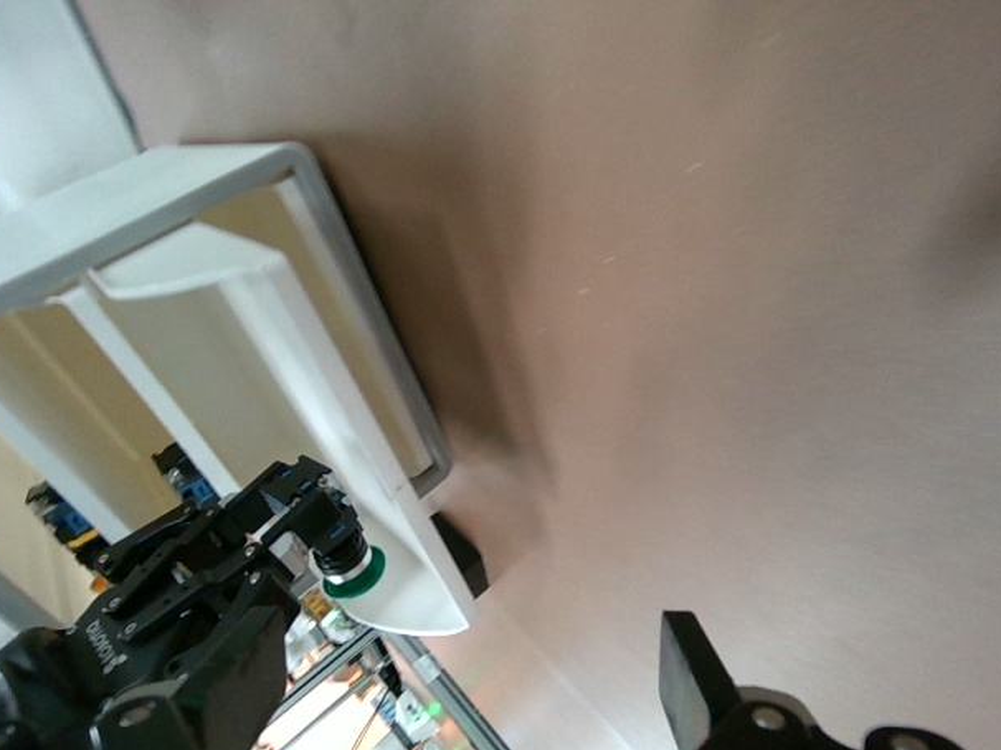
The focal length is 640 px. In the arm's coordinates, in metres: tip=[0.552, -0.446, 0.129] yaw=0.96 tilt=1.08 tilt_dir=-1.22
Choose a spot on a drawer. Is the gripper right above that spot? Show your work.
Drawer: pixel (410, 580)
Spot straight below the gripper: (762, 372)
Error right in the picture ~ -0.131 m
Error up in the picture ~ -0.240 m
Picture right, in the arm's axes = (cos(yaw), sin(yaw)) = (cos(0.96), sin(0.96)) = (0.574, 0.819)
Picture up, in the arm's axes = (-sin(yaw), cos(yaw)) = (-0.819, 0.574)
Move = error right * picture right + error up * picture up = -0.131 * (0.574, 0.819) + (-0.240) * (-0.819, 0.574) = (0.121, -0.245) m
Target = tip + move = (0.552, -0.446) + (0.121, -0.245) = (0.673, -0.691) m
Distance to move = sqrt(0.121**2 + (-0.245)**2) = 0.273 m
Lined up (within 0.02 m)? 0.273 >= 0.02, so no
